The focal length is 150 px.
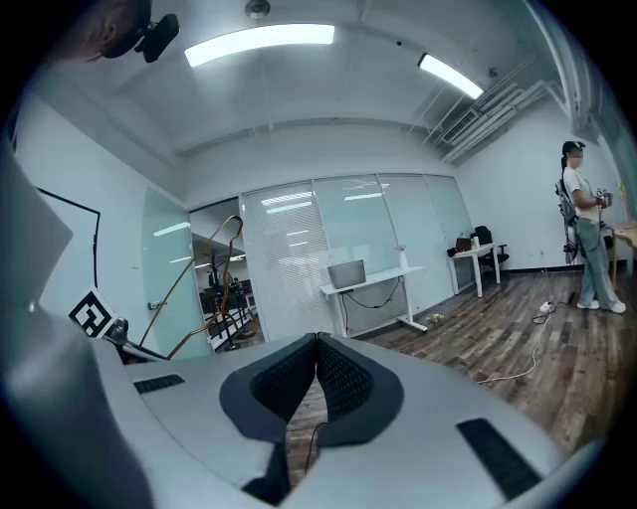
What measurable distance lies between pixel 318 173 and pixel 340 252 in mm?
1241

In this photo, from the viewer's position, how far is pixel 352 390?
0.202 feet

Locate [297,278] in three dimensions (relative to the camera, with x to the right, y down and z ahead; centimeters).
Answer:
(-28.6, 29.7, 193.3)

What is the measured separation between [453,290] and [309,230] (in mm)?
2767

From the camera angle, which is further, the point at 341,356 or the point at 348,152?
the point at 348,152

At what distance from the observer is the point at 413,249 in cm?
215.5

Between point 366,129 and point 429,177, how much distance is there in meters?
1.556

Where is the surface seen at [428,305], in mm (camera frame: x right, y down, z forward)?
(1793, 813, 2081)

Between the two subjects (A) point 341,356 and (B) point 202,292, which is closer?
(A) point 341,356

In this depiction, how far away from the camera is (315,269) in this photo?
1.970m

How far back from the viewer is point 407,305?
1707mm

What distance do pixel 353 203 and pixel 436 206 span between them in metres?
1.702

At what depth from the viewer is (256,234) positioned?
1.942 m

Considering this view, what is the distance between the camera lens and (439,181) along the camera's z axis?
2.426 metres

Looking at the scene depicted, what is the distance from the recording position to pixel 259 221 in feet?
6.453

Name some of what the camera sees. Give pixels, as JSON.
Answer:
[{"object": "hangers", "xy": [225, 288]}]

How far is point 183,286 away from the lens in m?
1.552

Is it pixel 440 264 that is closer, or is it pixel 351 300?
pixel 351 300
